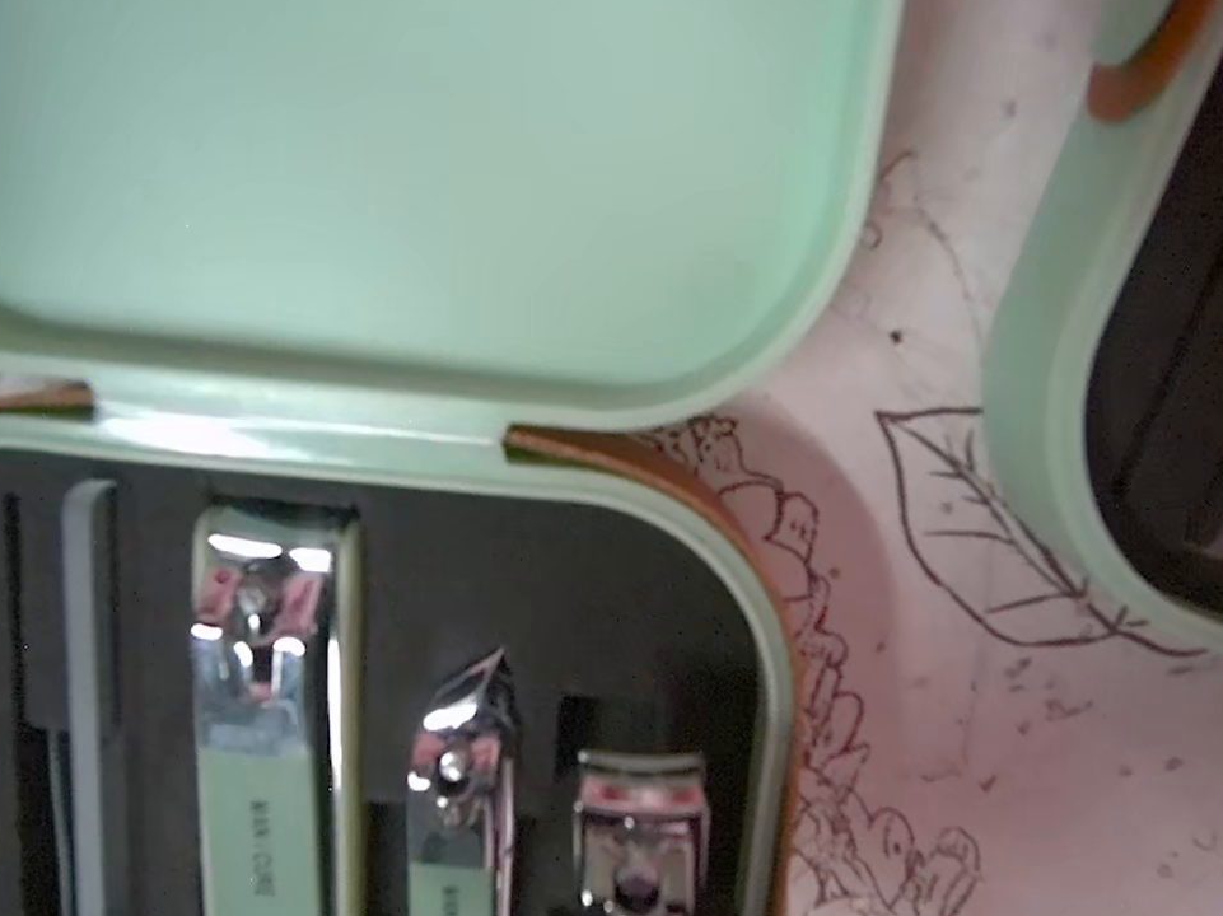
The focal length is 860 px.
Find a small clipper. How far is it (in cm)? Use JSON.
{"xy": [462, 762], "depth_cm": 10.1}
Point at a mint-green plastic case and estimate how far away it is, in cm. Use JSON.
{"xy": [317, 84], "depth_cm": 8.4}
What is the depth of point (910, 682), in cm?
11.3
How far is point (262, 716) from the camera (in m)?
0.097
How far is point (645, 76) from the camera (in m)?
0.085
